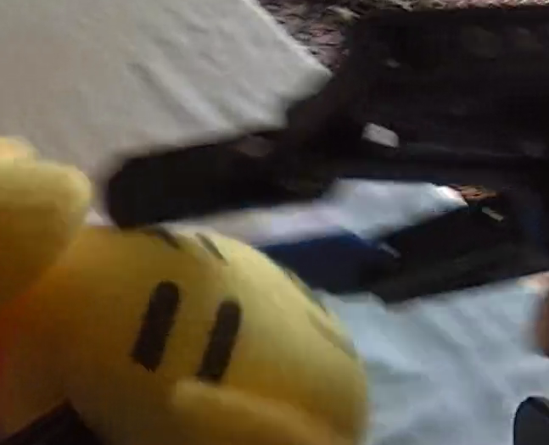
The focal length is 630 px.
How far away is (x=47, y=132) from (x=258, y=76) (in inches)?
4.84

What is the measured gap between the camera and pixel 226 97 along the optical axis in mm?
324

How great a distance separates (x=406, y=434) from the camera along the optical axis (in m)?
0.24

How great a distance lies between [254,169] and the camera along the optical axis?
0.12 m

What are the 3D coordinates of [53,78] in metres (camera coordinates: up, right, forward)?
(0.072, -0.111, 0.296)

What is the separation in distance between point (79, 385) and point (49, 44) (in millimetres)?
245

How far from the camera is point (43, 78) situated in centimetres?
29.3

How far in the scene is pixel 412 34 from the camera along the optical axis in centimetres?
10.0

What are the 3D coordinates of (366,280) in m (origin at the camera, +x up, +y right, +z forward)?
(-0.017, 0.027, 0.184)

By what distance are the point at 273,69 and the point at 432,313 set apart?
0.16 metres

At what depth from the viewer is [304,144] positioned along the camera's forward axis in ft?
0.36

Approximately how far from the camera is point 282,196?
0.12 meters

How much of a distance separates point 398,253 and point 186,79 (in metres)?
0.18

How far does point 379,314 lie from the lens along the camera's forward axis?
26.9cm

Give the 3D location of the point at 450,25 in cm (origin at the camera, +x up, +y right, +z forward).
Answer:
(3.3, 2.9, 9.9)

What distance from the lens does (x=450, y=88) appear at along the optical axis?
0.322 ft
